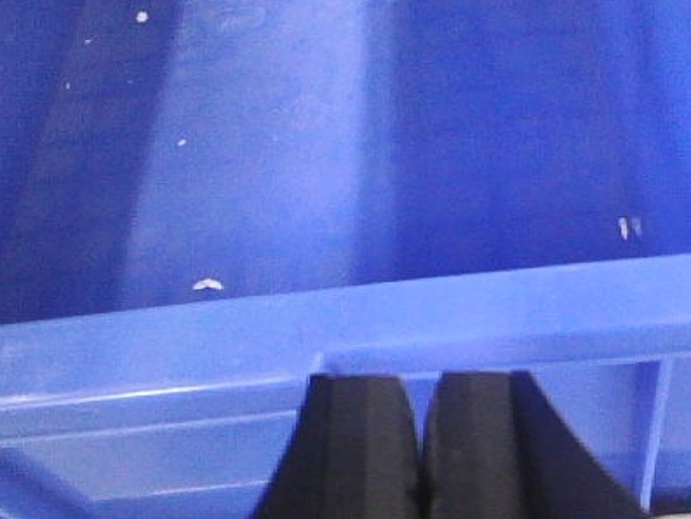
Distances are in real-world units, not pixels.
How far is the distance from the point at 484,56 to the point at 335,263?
0.15m

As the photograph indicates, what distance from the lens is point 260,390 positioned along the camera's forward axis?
0.618 feet

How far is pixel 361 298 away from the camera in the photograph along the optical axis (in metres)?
0.19

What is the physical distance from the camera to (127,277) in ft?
1.40

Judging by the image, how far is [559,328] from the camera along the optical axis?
0.18 metres

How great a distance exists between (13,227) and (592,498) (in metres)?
0.42

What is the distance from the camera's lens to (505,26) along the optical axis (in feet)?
1.53

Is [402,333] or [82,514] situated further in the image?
[82,514]

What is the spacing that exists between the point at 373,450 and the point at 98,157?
1.350ft

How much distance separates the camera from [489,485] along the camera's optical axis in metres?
0.09

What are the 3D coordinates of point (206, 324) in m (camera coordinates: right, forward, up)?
(-0.031, 0.196, -0.014)

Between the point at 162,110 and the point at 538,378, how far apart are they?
332 millimetres

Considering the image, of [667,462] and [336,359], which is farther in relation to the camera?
[667,462]

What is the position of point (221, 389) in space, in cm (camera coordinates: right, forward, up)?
(-2.6, 18.9, -2.7)

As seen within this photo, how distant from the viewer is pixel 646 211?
0.36m

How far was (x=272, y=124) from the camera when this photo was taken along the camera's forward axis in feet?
1.52

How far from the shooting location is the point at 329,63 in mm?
480

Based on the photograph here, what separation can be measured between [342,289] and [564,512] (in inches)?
4.51

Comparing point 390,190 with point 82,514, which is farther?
point 390,190

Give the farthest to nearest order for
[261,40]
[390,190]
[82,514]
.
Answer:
[261,40] → [390,190] → [82,514]

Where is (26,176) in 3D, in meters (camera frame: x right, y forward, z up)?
(-0.169, 0.474, 0.045)

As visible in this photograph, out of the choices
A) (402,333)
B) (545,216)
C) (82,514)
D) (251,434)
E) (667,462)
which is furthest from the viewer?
(545,216)

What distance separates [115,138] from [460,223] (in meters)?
0.20
